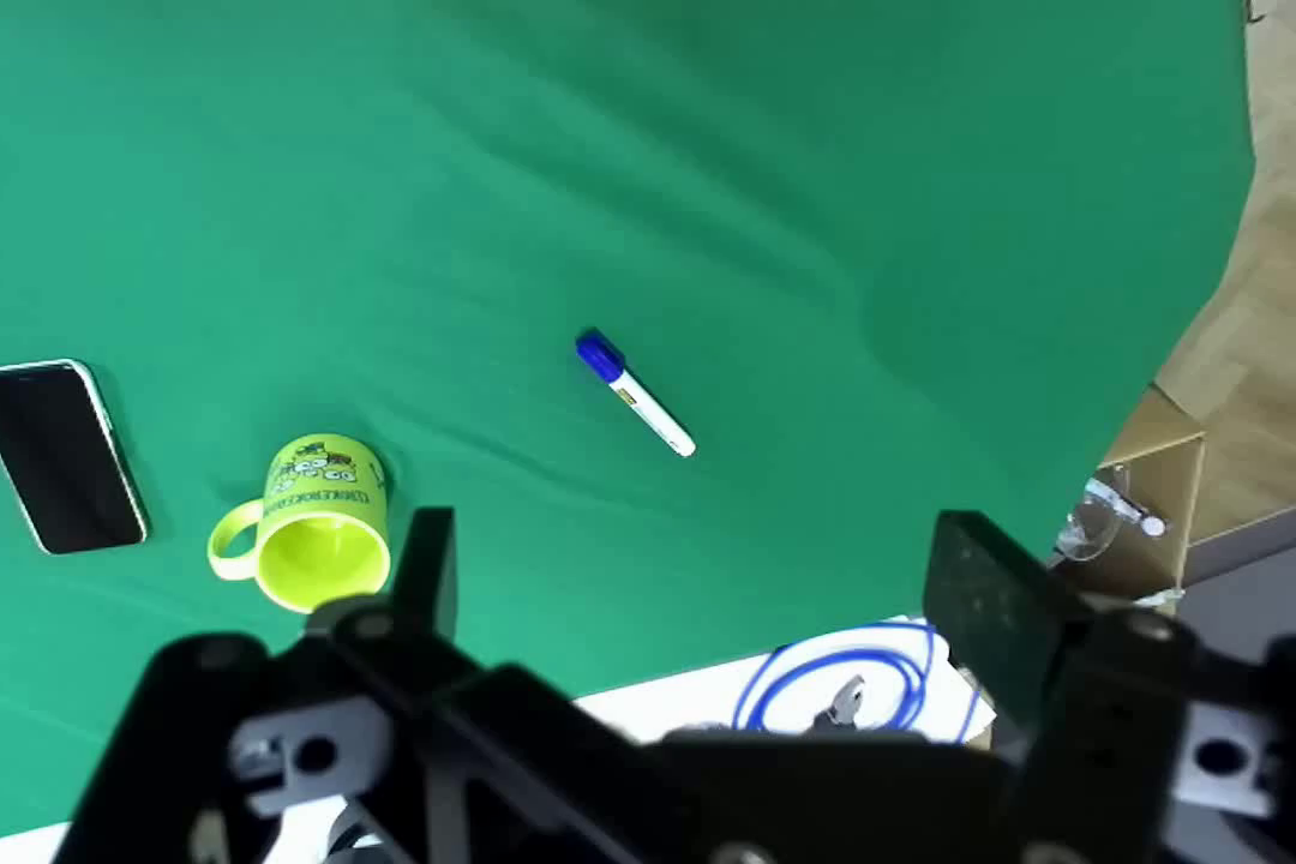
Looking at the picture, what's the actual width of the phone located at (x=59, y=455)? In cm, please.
about 7.7cm
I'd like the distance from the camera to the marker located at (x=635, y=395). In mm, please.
about 639mm
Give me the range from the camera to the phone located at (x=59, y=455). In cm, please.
about 59.5cm
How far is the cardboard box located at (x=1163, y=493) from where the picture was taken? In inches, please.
about 53.9in
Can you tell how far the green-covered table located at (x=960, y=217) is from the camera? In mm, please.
about 627mm
